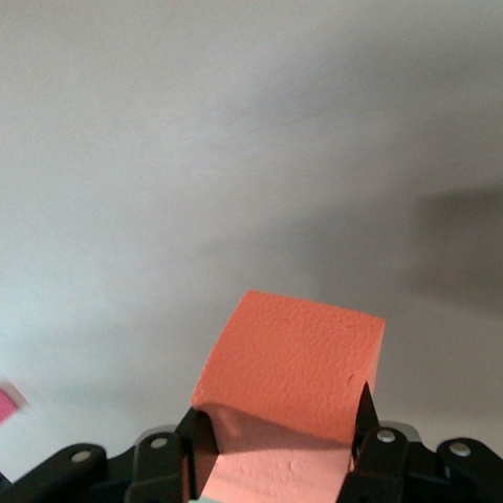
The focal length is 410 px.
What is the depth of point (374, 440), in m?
0.114
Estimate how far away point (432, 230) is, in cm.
23.1
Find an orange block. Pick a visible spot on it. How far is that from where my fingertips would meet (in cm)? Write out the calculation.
Where the fingertips would meet: at (286, 400), depth ~ 16.4 cm
Orange block: at (290, 364), depth ~ 13.7 cm
Forward = object depth - fingertip depth = 13.7 - 16.4 = -2.7 cm
Right of the fingertips ~ 0.3 cm
Down from the fingertips ~ -2.2 cm
Total distance = sqrt(forward**2 + right**2 + down**2) = sqrt((-2.7)**2 + 0.3**2 + (-2.2)**2) = 3.5 cm
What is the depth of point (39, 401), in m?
0.699
